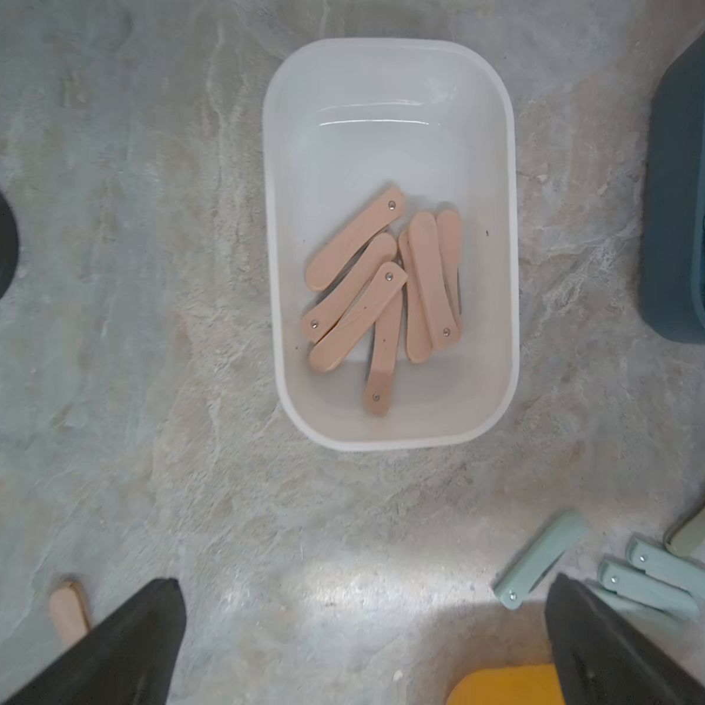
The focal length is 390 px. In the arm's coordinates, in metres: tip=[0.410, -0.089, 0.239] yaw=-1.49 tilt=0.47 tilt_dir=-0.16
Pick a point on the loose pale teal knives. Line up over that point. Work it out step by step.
Loose pale teal knives: at (660, 571)
Spot straight below the gripper: (337, 448)
Gap right in the picture ~ 0.281 m
Gap up in the picture ~ -0.117 m
Picture right, in the arm's axes = (cos(yaw), sin(yaw)) = (cos(-1.49), sin(-1.49)) = (0.081, -0.997)
Picture up, in the arm's axes = (-sin(yaw), cos(yaw)) = (0.997, 0.081)
Move = gap right * picture right + gap up * picture up = 0.281 * (0.081, -0.997) + (-0.117) * (0.997, 0.081) = (-0.094, -0.290) m
Target = tip + move = (0.410, -0.089) + (-0.094, -0.290) = (0.316, -0.379) m
Length of the move = sqrt((-0.094)**2 + (-0.290)**2) = 0.305 m
Already lined up (within 0.02 m)? 0.305 >= 0.02, so no
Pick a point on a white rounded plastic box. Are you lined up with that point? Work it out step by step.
White rounded plastic box: at (385, 140)
Spot straight below the gripper: (337, 448)
Gap right in the picture ~ 0.040 m
Gap up in the picture ~ 0.214 m
Picture right, in the arm's axes = (cos(yaw), sin(yaw)) = (cos(-1.49), sin(-1.49)) = (0.081, -0.997)
Picture up, in the arm's axes = (-sin(yaw), cos(yaw)) = (0.997, 0.081)
Move = gap right * picture right + gap up * picture up = 0.040 * (0.081, -0.997) + 0.214 * (0.997, 0.081) = (0.217, -0.023) m
Target = tip + move = (0.410, -0.089) + (0.217, -0.023) = (0.627, -0.112) m
Length of the move = sqrt(0.217**2 + (-0.023)**2) = 0.218 m
Lined up (within 0.02 m)? 0.218 >= 0.02, so no
